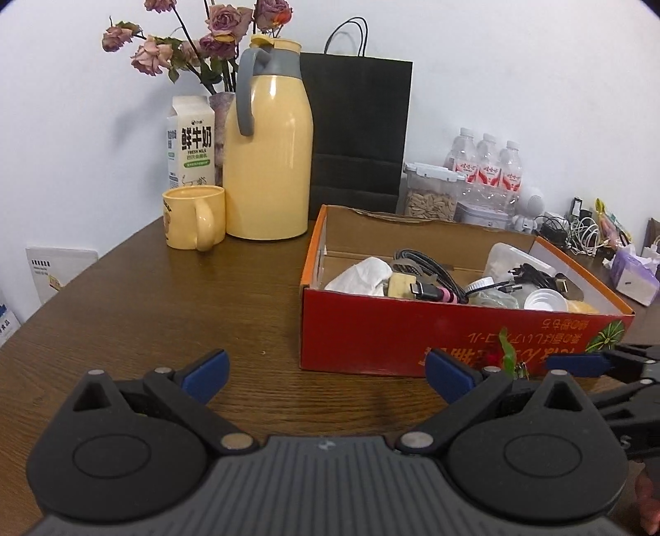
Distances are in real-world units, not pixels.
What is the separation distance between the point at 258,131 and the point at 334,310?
0.305 m

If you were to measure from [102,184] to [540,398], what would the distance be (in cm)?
93.2

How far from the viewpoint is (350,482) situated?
4.7 cm

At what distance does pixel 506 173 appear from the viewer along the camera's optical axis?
23.39 inches

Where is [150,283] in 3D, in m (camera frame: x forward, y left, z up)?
(0.313, 0.205, -0.009)

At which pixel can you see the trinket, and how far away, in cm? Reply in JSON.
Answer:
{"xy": [507, 349], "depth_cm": 17.9}

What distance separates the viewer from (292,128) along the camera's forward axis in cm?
39.9

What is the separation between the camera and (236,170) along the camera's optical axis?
410 mm

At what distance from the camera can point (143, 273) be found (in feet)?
1.086

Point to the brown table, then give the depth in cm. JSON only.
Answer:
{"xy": [164, 313], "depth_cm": 26.6}

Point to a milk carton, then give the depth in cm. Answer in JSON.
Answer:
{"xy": [191, 144], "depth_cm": 45.7}

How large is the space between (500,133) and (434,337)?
2.118 feet

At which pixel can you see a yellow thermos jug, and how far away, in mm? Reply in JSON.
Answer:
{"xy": [268, 164], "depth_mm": 404}

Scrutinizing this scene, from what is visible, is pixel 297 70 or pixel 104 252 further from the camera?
pixel 104 252

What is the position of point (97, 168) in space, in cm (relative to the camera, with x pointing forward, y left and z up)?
(62.3, 62.4, 29.2)

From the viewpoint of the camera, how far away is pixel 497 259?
0.321 meters

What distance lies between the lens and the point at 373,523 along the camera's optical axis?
0.037m

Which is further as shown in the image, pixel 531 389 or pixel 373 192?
pixel 373 192

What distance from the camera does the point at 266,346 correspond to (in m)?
0.243

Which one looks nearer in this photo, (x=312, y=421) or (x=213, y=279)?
(x=312, y=421)

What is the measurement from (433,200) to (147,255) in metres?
0.493

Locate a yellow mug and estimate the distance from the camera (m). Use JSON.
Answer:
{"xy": [193, 222], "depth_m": 0.381}

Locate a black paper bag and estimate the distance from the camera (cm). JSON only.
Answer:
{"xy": [358, 123], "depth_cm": 50.6}
